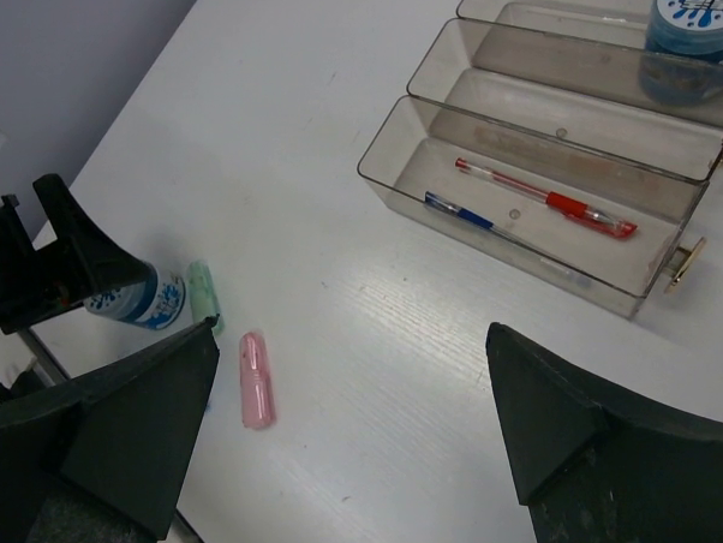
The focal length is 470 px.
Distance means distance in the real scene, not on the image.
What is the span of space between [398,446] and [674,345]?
0.203 meters

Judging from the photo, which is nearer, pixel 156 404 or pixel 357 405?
pixel 156 404

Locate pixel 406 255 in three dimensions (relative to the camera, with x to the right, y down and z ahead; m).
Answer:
(0.038, -0.014, 0.403)

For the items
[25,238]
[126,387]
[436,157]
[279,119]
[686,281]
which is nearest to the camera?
[126,387]

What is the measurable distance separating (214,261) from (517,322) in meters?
0.306

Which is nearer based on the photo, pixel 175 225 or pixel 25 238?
pixel 25 238

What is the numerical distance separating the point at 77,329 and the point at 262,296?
253 millimetres

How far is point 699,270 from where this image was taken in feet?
1.021

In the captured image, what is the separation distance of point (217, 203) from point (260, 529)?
32.1 cm

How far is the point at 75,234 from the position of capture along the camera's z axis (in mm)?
354

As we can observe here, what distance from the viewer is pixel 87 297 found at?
35.9cm

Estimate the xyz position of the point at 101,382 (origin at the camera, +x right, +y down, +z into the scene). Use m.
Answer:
(-0.052, 0.022, 0.095)

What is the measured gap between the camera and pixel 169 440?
0.115 m

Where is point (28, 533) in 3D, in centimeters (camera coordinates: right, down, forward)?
(-5.0, 3.9, 7.0)

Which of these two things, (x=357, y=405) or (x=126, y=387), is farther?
(x=357, y=405)

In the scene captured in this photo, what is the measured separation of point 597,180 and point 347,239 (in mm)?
210

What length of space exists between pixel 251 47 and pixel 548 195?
16.15 inches

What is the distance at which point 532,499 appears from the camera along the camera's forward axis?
10.7cm

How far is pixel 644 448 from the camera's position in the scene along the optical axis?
64 millimetres

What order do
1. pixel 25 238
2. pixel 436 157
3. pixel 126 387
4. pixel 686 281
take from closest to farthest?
pixel 126 387 < pixel 686 281 < pixel 25 238 < pixel 436 157

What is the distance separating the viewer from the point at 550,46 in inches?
14.21

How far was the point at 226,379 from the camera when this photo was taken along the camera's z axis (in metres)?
0.437

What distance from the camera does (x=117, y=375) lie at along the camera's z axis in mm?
99
